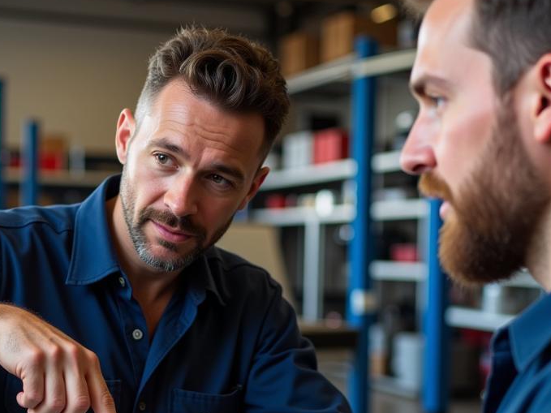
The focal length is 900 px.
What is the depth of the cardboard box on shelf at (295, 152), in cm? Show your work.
Opposite edges: (298, 132), (297, 168)
True span ~ 34.5 cm
Span in the image = sqrt((298 - 297)**2 + (168 - 132)**2) = 36 px
Depth = focal length * true span / span in the image = 900 * 34.5 / 36 = 862.5 cm
